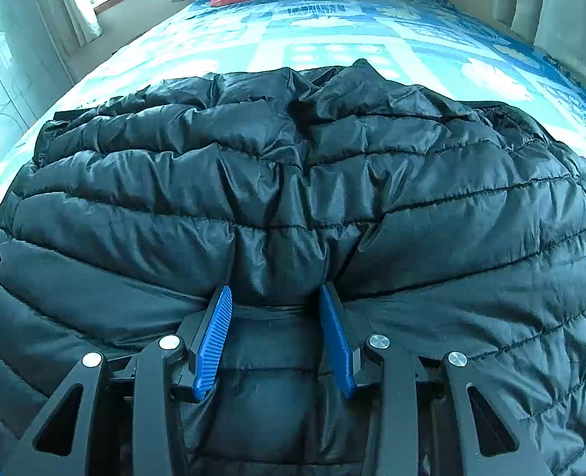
<question>Depth to the bed at (428, 29), please. No need to be exact.</question>
<answer>0.39 metres</answer>
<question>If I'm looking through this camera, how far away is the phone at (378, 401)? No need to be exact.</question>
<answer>This image doesn't seem to have a phone in it.</answer>
